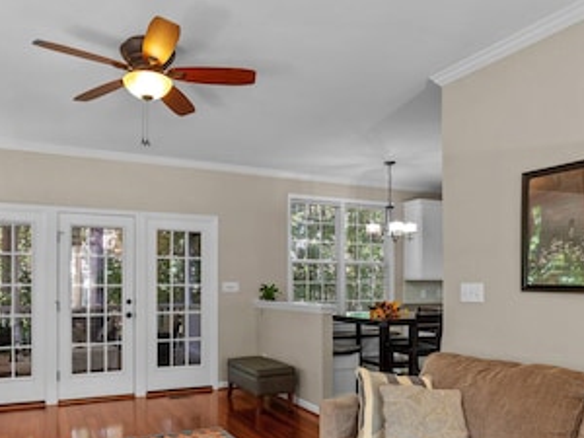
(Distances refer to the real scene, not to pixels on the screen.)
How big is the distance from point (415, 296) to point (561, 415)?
4.93 metres

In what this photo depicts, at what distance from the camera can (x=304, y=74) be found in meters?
3.53

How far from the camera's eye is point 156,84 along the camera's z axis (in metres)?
2.74

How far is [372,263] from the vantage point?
686 centimetres

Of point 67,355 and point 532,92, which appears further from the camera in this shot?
point 67,355

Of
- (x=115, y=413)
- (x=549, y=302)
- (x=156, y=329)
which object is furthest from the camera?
(x=156, y=329)

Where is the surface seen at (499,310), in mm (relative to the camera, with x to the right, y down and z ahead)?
(1183, 555, 3009)

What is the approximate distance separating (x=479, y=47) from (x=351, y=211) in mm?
3727

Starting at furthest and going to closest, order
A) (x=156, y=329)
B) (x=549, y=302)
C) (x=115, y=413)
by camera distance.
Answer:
(x=156, y=329) → (x=115, y=413) → (x=549, y=302)

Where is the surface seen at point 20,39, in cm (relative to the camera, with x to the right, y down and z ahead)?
(-156, -100, 286)

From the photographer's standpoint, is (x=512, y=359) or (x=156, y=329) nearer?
(x=512, y=359)

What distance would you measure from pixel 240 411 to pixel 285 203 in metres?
2.63

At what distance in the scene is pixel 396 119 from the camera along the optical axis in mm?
4446

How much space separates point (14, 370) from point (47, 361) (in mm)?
315

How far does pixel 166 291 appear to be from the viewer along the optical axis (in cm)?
532

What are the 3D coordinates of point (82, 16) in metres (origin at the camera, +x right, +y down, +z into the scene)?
(-1.11, -1.03, 2.67)

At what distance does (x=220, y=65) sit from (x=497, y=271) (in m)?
2.11

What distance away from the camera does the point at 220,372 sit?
5464 mm

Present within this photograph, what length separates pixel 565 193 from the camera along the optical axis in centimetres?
275

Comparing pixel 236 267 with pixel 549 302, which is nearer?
pixel 549 302

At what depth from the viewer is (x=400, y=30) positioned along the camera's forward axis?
2.95m

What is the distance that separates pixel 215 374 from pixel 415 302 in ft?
10.2

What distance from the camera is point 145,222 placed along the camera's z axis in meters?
5.26
